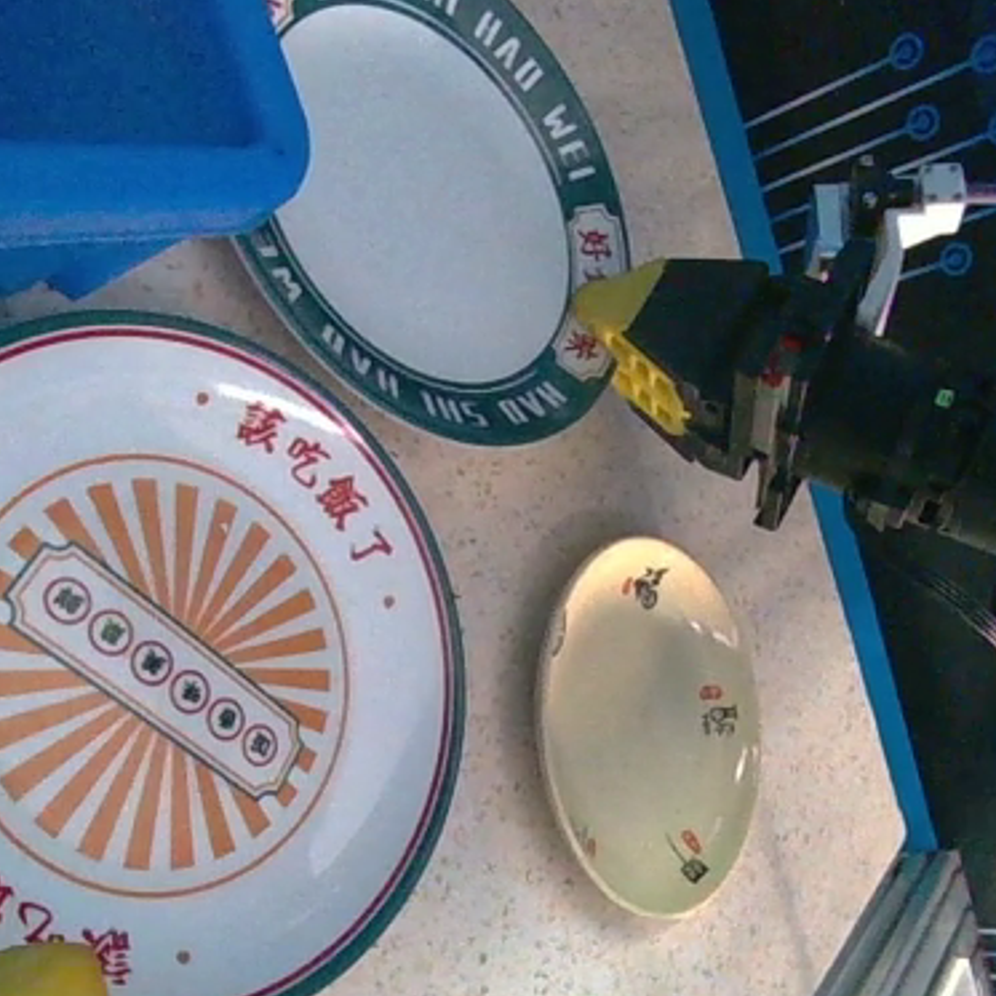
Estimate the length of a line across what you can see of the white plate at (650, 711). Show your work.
Real size ≈ 14.8 cm
Opposite edges: (633, 540), (664, 913)
Size in pixels = √((664 - 633)² + (913 - 540)²) = 374 px
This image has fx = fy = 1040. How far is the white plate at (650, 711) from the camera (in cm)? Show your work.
Depth = focal length × real size / size in pixels = 1040 × 14.8 / 374 = 41.2 cm
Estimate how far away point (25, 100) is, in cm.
22.0
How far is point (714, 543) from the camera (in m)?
0.50
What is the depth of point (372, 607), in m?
0.32
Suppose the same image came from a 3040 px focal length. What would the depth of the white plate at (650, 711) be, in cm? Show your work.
Depth = focal length × real size / size in pixels = 3040 × 14.8 / 374 = 120.3 cm
